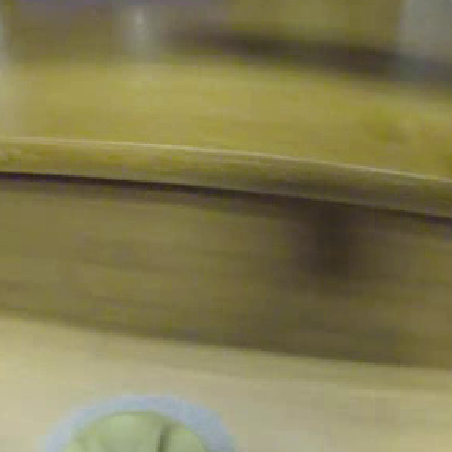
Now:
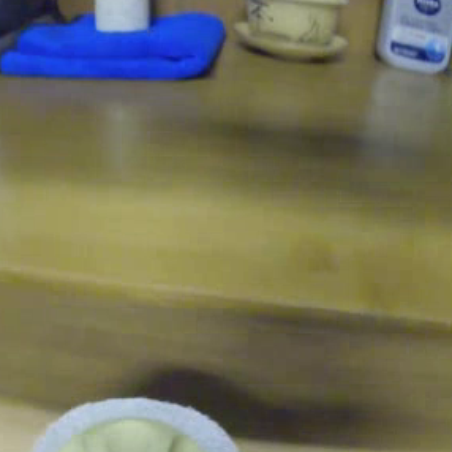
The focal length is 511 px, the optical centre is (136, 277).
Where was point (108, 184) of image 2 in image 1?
[141, 65]
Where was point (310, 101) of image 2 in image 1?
[341, 8]
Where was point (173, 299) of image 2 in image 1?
[229, 166]
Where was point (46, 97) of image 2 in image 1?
[64, 4]
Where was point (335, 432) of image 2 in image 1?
[393, 348]
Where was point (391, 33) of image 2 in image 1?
out of view
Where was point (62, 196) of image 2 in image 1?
[92, 78]
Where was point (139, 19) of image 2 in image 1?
out of view
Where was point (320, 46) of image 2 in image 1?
out of view
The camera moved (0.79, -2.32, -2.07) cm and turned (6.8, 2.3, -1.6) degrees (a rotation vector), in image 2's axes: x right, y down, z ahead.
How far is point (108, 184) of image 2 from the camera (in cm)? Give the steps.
In image 1: (141, 65)
Lens distortion: too large to triangulate
Depth ≈ 19.0 cm
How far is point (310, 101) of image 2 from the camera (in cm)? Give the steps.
In image 1: (341, 8)
Lens distortion: too large to triangulate
Depth ≈ 26.6 cm
